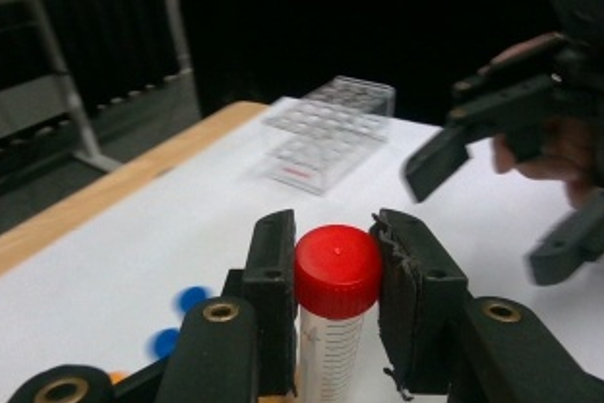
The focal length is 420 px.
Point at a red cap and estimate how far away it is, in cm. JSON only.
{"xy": [337, 274], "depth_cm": 9.2}
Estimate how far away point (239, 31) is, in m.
1.288
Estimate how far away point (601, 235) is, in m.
0.160
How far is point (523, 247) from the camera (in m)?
0.384
